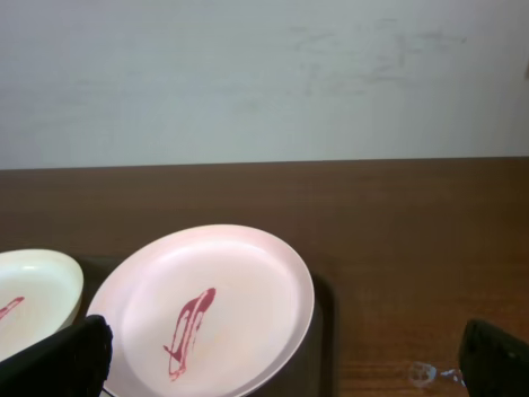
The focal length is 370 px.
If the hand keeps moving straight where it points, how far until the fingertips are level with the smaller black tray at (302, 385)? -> Around 0.114m to go.
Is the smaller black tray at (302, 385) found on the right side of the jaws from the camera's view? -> yes
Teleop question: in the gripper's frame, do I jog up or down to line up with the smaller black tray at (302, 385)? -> It's down.
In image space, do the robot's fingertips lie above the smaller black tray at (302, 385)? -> Yes.
